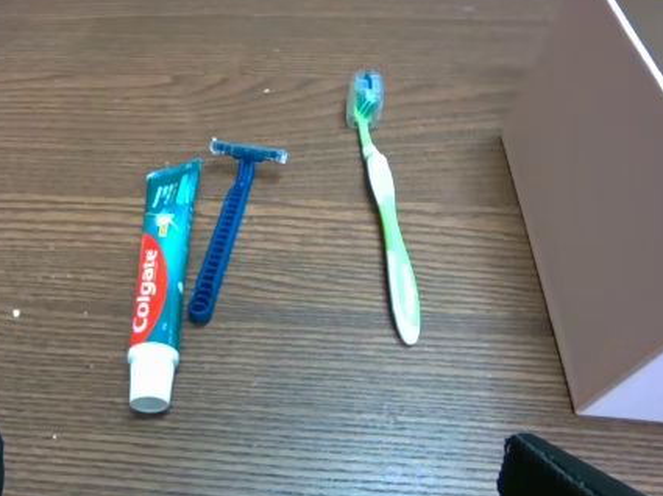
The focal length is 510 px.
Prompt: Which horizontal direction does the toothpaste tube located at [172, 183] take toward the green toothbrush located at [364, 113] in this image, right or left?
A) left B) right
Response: B

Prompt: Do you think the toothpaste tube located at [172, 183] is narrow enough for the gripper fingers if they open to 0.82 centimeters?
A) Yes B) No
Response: B

